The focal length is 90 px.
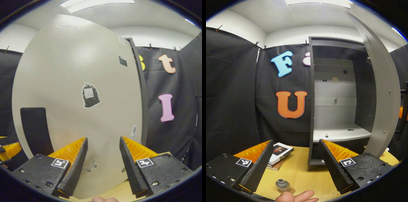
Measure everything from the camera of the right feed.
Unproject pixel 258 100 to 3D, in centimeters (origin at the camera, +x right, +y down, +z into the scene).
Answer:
(-50.9, -0.6, 85.0)

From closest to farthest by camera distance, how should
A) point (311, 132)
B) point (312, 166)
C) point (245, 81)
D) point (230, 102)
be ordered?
point (311, 132), point (312, 166), point (230, 102), point (245, 81)

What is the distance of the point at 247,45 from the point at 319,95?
1.00 metres

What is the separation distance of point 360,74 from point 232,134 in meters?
1.25

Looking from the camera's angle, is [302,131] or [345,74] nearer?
[345,74]

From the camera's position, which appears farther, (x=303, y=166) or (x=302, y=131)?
(x=302, y=131)

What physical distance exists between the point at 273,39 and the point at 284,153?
1.58 meters

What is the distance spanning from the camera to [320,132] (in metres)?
0.49

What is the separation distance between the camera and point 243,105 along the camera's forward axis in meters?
0.72

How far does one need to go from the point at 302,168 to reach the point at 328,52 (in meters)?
0.92

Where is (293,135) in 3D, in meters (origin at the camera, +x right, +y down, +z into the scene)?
(-0.131, 0.393, 0.835)

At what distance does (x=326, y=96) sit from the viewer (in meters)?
0.64

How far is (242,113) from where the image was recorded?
2.302 feet

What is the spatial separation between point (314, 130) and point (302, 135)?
36.3cm

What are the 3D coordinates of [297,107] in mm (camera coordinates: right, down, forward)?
(-92, 75, 849)

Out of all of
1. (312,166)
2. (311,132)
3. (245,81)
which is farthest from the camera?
(245,81)

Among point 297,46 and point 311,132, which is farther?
point 297,46

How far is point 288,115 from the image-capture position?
848 mm

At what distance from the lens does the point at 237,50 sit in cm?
55.4

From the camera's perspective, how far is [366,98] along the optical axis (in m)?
0.49

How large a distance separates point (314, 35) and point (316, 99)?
1.37 m

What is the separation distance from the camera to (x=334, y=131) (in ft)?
1.64

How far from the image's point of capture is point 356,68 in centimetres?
58.5
